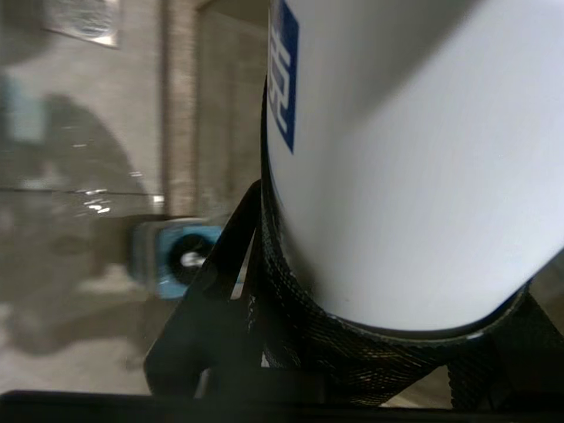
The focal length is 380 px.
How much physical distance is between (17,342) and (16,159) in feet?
0.863

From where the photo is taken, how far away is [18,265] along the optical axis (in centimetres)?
57.5

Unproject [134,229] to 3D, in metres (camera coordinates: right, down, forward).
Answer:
(-0.253, 0.031, 0.677)

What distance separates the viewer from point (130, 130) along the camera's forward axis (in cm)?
67.8

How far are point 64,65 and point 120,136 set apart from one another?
129 millimetres

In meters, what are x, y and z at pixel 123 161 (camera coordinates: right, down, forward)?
(-0.269, -0.086, 0.671)

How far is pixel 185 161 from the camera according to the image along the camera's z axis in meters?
0.692

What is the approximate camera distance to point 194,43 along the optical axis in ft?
2.325

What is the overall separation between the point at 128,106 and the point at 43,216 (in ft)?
0.742

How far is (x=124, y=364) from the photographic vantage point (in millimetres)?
660

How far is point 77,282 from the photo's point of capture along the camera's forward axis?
0.621m

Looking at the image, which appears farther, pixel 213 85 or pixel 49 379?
pixel 213 85

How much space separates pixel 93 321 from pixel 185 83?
43.2cm

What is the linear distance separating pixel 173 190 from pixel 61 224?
0.578 ft

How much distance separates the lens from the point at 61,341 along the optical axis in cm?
60.5

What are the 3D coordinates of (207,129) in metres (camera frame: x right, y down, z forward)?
(-0.139, -0.154, 0.724)

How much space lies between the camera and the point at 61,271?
60.9 cm

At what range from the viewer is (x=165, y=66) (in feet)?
2.253

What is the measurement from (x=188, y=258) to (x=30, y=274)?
224mm

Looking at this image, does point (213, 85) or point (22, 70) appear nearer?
point (22, 70)
